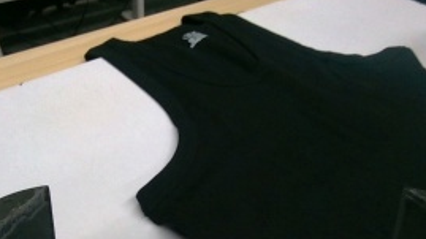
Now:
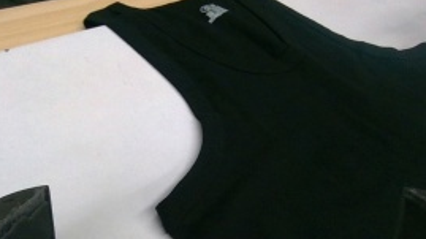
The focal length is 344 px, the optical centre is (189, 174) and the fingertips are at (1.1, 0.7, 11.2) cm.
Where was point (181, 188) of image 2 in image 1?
[157, 180]
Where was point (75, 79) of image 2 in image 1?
[75, 102]
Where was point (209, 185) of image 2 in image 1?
[182, 177]
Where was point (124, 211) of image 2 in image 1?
[111, 201]
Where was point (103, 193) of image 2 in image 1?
[95, 188]
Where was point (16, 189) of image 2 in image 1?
[17, 189]
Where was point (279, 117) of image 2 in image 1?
[247, 120]
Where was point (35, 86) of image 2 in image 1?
[43, 110]
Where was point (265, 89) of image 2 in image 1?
[236, 98]
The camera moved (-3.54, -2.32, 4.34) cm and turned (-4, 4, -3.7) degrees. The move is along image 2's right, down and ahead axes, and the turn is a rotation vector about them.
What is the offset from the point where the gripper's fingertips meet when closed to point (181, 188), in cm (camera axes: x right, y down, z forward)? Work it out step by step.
Match in image 1: (157, 180)
Lens distortion: small
Corrected for the turn = (157, 180) rotated by (4, -4, 3.7) degrees = (133, 153)
Parallax in x = 133 - 181 = -48 px
Pixels from centre = 133 - 189 = -56 px
Depth = (focal length * move right - pixels from centre * move ahead) / parallax = (344 * (-3.54) - (-56) * 4.34) / (-48) = (-1217.76 - (-243.04)) / (-48) = -974.72 / (-48) = 20.3 cm
Right of the camera = (x - centre x) * depth / focal length = (181 - 189) * 20.3 / 344 = -0.5 cm
Down from the camera = (y - centre y) * depth / focal length = (188 - 174) * 20.3 / 344 = 0.8 cm
Offset = (right, down, depth) - fingertips = (-0.5, 0.8, 20.3) - (1.1, 0.7, 11.2) = (-1.6, 0.1, 9.1) cm
Would the fingertips close on that exact spot? no
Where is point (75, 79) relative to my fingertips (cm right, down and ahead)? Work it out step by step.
Match in image 1: (75, 102)
Lens distortion: small
Corrected for the turn = (75, 102) rotated by (4, -4, 3.7) degrees = (51, 66)
Parallax in x = 51 - 75 = -24 px
Pixels from centre = 51 - 189 = -138 px
Depth = (focal length * move right - pixels from centre * move ahead) / parallax = (344 * (-3.54) - (-138) * 4.34) / (-24) = (-1217.76 - (-598.92)) / (-24) = -618.84 / (-24) = 25.8 cm
Right of the camera = (x - centre x) * depth / focal length = (75 - 189) * 25.8 / 344 = -8.6 cm
Down from the camera = (y - centre y) * depth / focal length = (79 - 174) * 25.8 / 344 = -7.1 cm
Offset = (right, down, depth) - fingertips = (-8.6, -7.1, 25.8) - (1.1, 0.7, 11.2) = (-9.7, -7.8, 14.6) cm
Would the fingertips close on that exact spot? no
